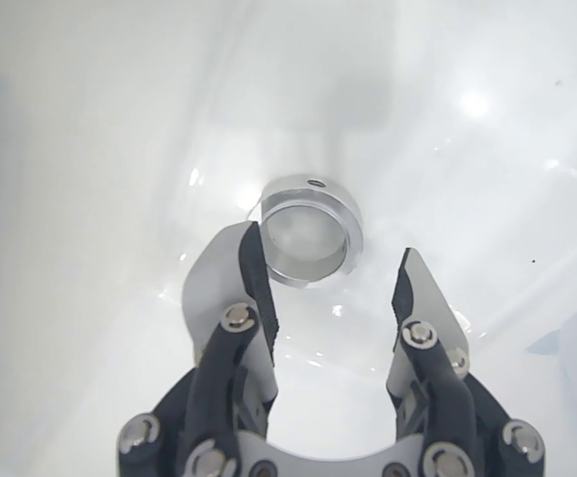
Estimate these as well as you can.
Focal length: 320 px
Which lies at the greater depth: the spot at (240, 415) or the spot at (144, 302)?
The spot at (144, 302) is more distant.
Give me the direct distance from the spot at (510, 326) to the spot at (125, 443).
My estimate is 183 millimeters.
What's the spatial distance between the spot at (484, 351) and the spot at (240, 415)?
It comes to 164 millimeters.
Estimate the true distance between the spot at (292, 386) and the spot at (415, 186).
It comes to 155 millimeters.
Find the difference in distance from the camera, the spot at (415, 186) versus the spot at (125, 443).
That's about 58 millimeters.
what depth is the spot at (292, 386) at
The camera is 208 millimeters from the spot at (292, 386).
